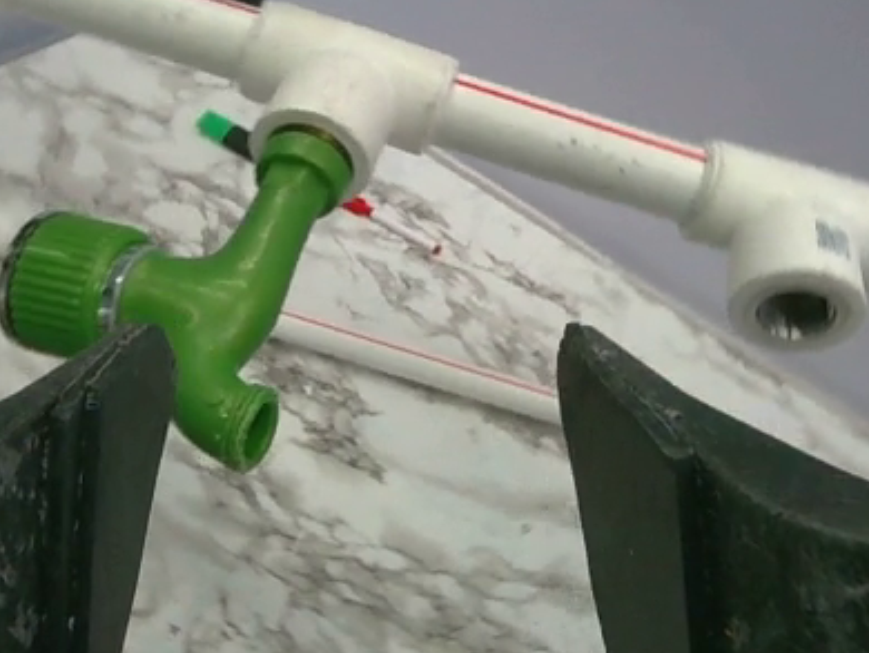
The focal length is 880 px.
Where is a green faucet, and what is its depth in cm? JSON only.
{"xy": [199, 304], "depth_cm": 21.0}
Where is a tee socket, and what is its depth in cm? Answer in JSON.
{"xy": [344, 96], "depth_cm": 25.1}
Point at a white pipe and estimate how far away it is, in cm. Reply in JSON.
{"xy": [567, 130], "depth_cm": 26.9}
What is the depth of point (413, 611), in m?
0.550
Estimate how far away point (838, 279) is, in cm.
24.0
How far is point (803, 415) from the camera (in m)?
0.739
